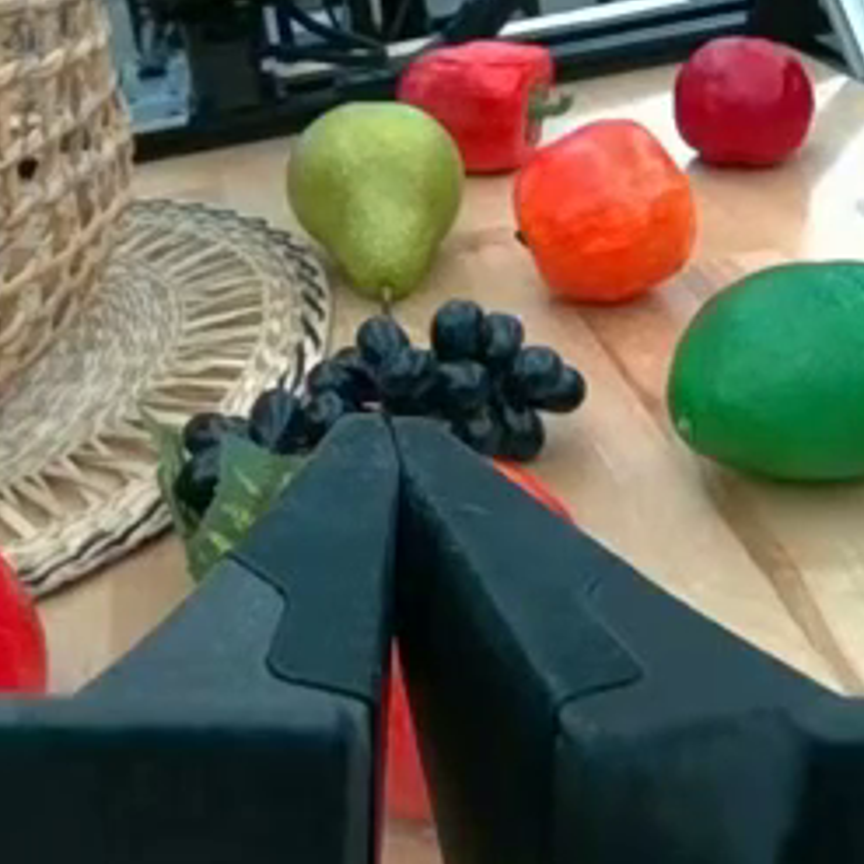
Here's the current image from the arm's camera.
(1) Scanning the image like a line of English text, which would you come to first, the orange fruit at x=599, y=197 or the green lime?
Solution: the orange fruit
(2) Which side of the pear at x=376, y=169, right or left from the camera's view, can a gripper come in from sideways with no risk of bumping the orange fruit at x=599, y=197?
Solution: left
(3) Which direction, left or right, should a viewer glance to move from the green lime over to the pear in this picture?
Solution: left
(4) Suppose a person claims the green lime is closer to the lens than the pear. Is that person right or wrong?
Solution: right
